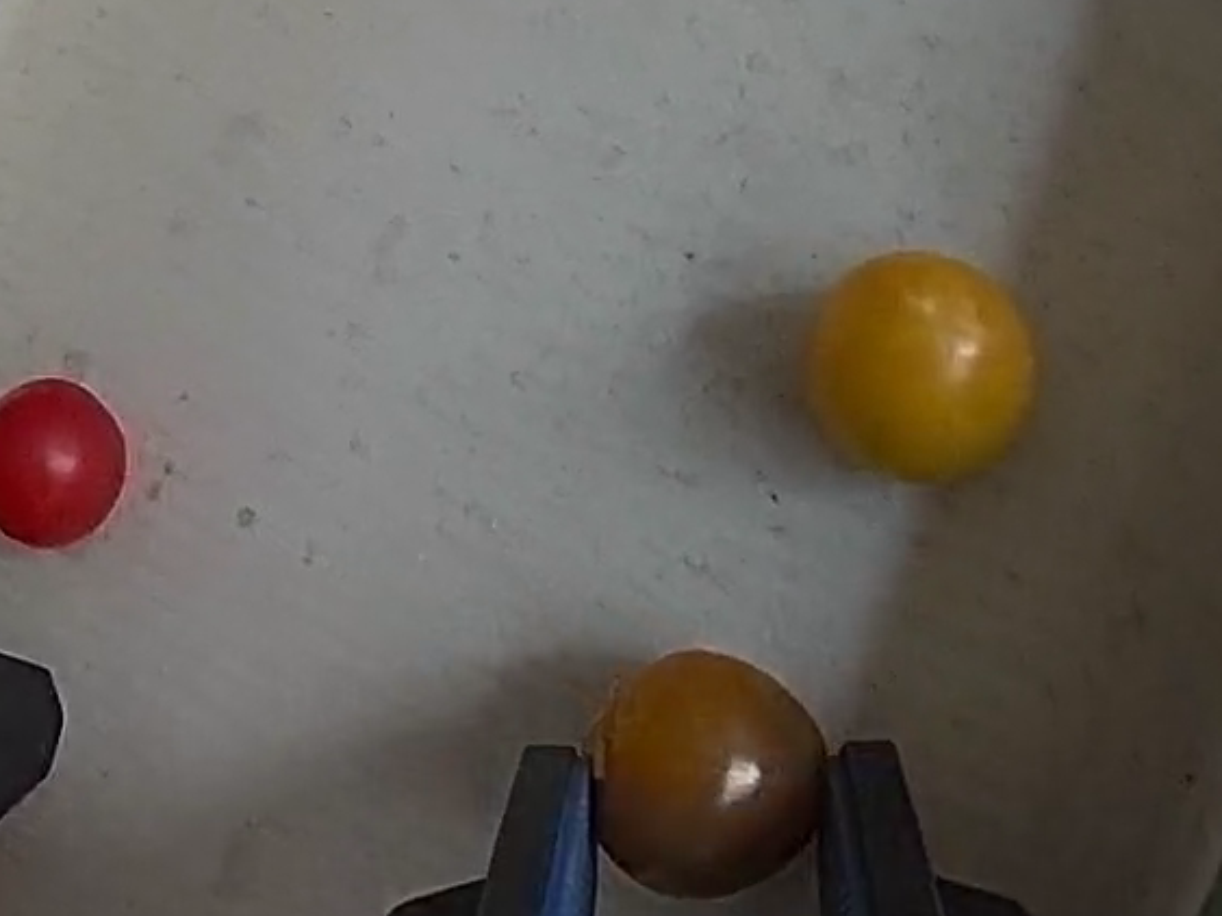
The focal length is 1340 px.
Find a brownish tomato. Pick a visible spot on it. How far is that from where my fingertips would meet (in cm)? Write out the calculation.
Where the fingertips would meet: at (714, 823), depth ≈ 12.9 cm
Brownish tomato: at (706, 771), depth ≈ 11.3 cm
Ahead = object depth - fingertip depth = 11.3 - 12.9 = -1.6 cm
Right of the fingertips ≈ -0.1 cm
Down from the fingertips ≈ -0.9 cm
Distance = √(ahead² + right² + down²) = √((-1.6)² + (-0.1)² + (-0.9)²) = 1.8 cm
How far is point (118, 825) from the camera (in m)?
0.15
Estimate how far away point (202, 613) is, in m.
0.15
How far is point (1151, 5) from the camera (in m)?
0.13
